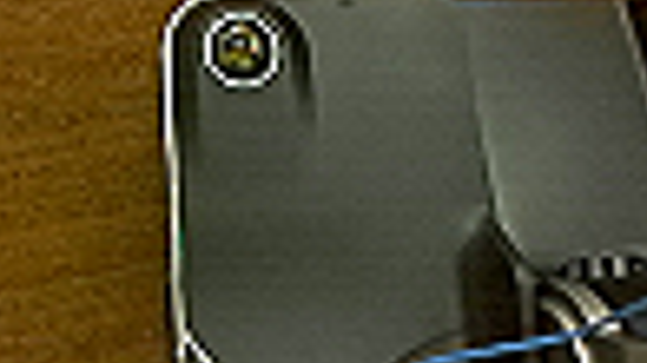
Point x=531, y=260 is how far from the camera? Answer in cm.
~45.4 cm
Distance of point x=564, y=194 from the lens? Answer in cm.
~47.8 cm
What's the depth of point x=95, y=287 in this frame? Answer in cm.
~68.6 cm
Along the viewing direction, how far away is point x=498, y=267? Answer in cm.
~42.4 cm
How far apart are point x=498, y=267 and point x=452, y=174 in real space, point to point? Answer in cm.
~7.7 cm
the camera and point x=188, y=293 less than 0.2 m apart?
No
